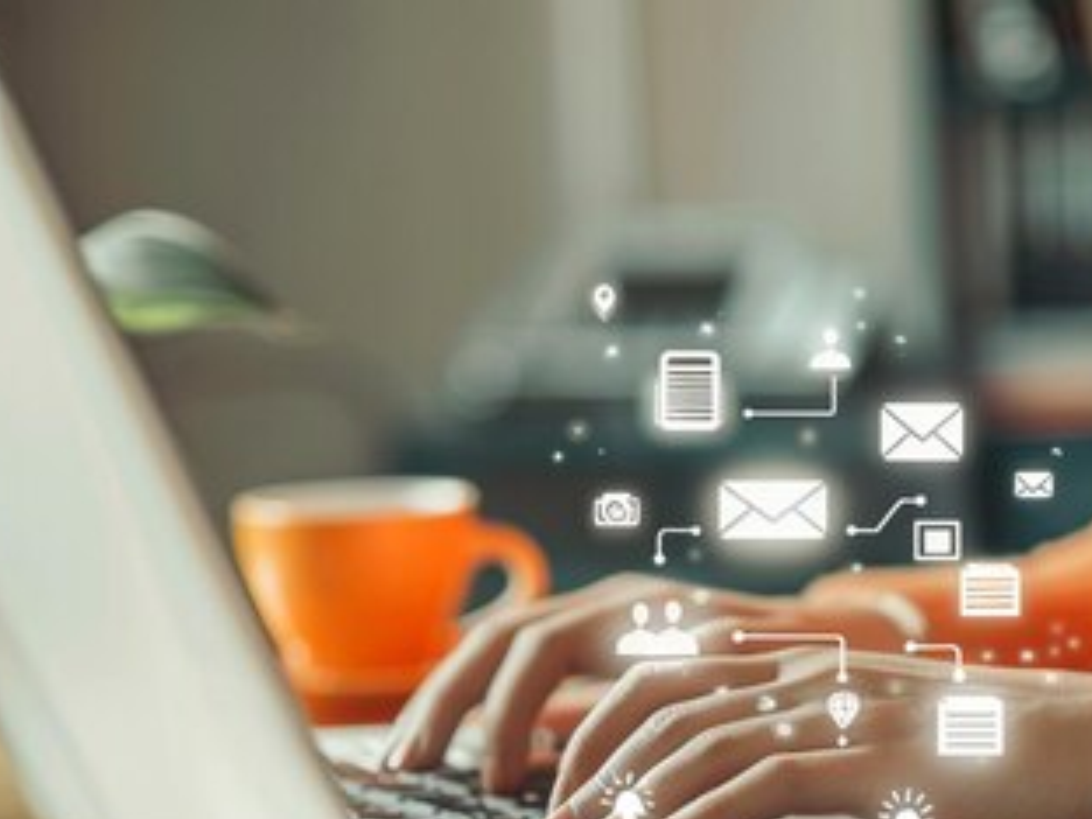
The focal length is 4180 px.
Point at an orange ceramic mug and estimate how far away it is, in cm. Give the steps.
Pixel: (369, 582)
Endpoints: (260, 614), (530, 537)
Size in the image = sqrt((530 - 260)**2 + (614 - 537)**2) = 281 px
True size ~ 10.3 cm
Depth = focal length * true size / size in the image = 4180 * 10.3 / 281 = 153.2 cm
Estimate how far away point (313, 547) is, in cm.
152.7
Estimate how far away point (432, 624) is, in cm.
155.4
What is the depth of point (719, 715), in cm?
116.6
